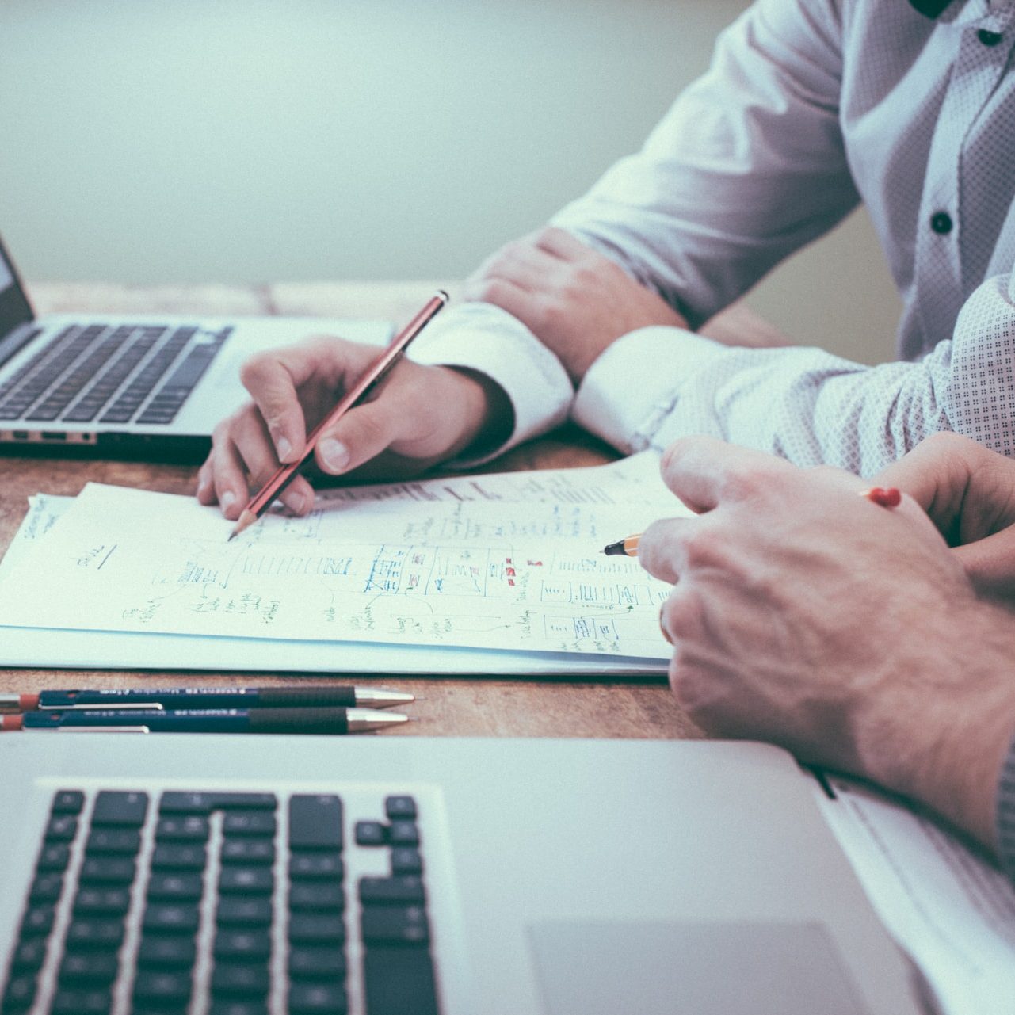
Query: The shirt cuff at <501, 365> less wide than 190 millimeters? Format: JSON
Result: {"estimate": true}
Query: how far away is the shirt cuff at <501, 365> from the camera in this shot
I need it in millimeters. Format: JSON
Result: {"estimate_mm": 745}
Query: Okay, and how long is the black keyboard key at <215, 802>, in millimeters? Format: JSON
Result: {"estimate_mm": 38}
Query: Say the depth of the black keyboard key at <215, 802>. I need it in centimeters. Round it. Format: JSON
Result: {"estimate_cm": 46}
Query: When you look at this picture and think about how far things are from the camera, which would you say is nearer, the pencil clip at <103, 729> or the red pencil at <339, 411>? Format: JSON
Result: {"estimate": "pencil clip"}
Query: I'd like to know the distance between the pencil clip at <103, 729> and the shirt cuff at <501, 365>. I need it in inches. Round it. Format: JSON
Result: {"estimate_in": 12}
